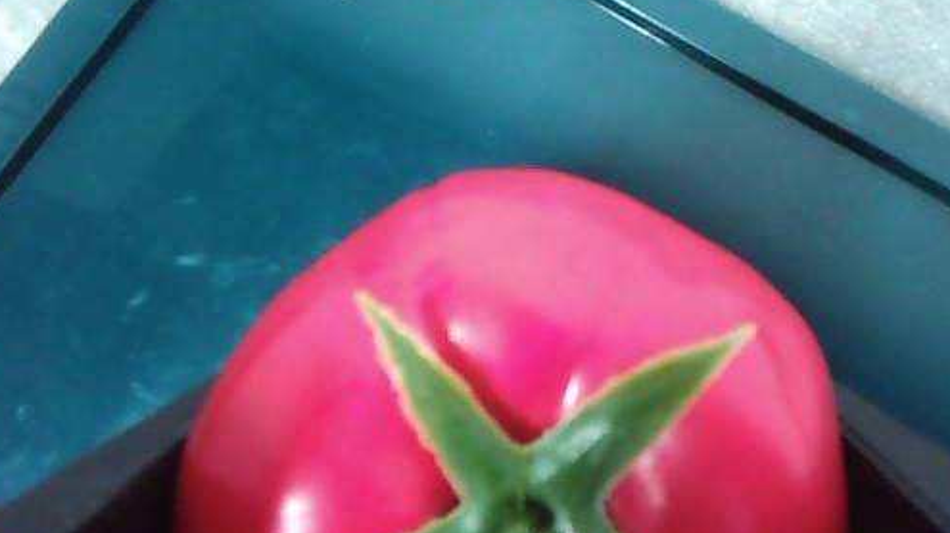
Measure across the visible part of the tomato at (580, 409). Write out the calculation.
Real size ~ 7.4 cm
Endpoints: (204, 409), (833, 409)
Apparent size = 833 - 204 = 629 px
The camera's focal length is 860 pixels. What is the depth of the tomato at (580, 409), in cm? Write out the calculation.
Depth = focal length * real size / apparent size = 860 * 7.4 / 629 = 10.1 cm
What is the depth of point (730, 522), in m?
0.089
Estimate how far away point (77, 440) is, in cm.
15.1
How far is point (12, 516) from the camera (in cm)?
8.3
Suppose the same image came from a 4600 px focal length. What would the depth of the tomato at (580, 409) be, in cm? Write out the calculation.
Depth = focal length * real size / apparent size = 4600 * 7.4 / 629 = 54.1 cm
